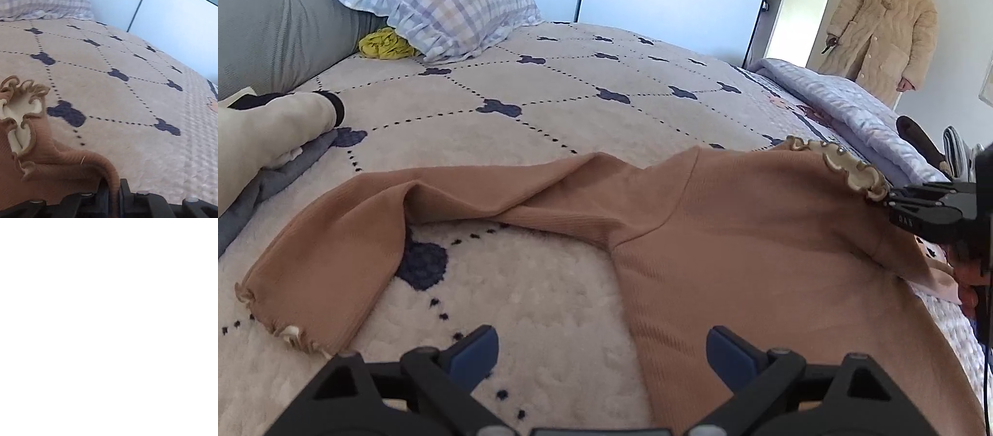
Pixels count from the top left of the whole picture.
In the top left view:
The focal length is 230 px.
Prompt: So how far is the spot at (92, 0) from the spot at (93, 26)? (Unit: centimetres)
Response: 71.4 cm

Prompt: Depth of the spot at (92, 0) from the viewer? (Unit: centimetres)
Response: 160.1 cm

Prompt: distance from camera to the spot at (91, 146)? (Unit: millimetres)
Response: 293 mm

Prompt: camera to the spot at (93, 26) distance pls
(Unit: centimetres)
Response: 104.1 cm

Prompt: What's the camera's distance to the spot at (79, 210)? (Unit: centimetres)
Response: 8.3 cm

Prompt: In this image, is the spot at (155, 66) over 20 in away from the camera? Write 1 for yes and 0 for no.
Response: 1

